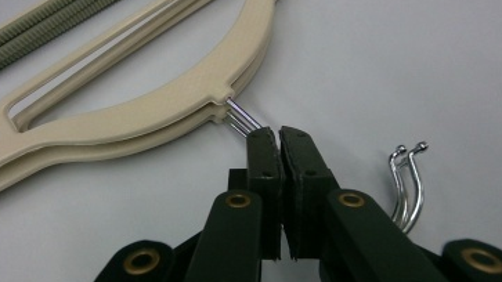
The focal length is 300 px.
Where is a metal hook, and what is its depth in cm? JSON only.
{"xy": [405, 213], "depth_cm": 10.4}
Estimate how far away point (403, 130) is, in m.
0.121
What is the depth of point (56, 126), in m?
0.121
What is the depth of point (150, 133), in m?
0.125
